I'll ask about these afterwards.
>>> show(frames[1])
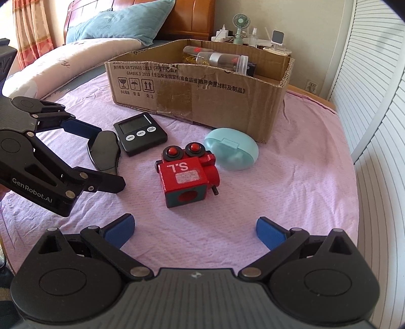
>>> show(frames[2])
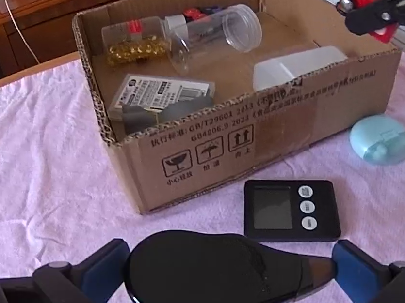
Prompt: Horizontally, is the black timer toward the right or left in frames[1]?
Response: left

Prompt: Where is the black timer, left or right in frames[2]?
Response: right

